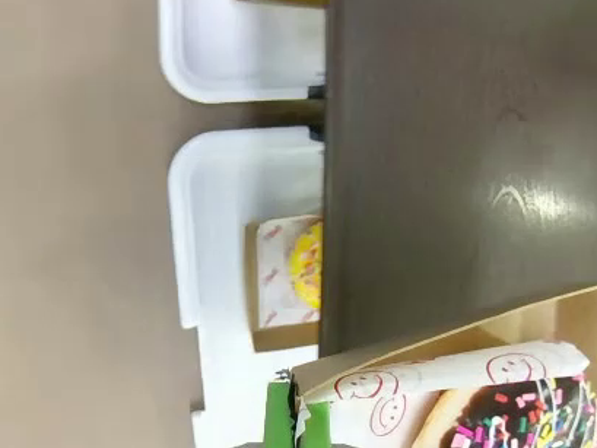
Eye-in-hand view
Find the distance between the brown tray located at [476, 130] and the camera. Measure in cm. Approximately 32 cm.
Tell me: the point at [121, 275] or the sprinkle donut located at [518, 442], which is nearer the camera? The sprinkle donut located at [518, 442] is closer to the camera.
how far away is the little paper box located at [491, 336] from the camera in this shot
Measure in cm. 18 cm.
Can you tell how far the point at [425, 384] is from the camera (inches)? It's 6 in away.
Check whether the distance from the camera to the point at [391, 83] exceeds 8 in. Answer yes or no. yes
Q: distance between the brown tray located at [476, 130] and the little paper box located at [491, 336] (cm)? My estimate is 18 cm.
